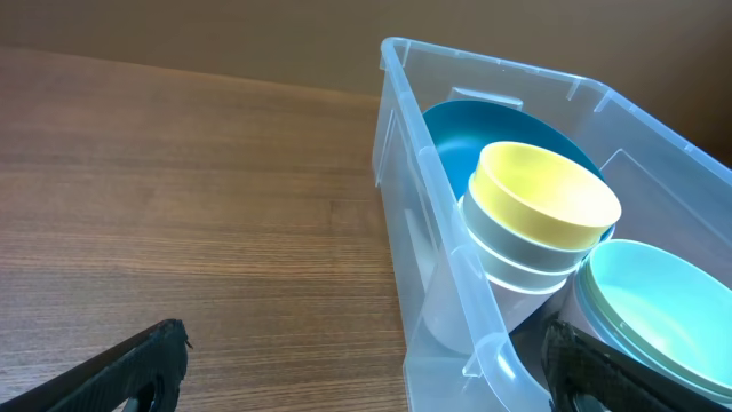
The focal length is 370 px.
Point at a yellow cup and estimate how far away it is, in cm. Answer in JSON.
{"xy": [540, 193], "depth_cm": 21.9}
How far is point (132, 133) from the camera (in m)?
0.398
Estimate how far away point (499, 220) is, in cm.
19.3
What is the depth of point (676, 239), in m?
0.324
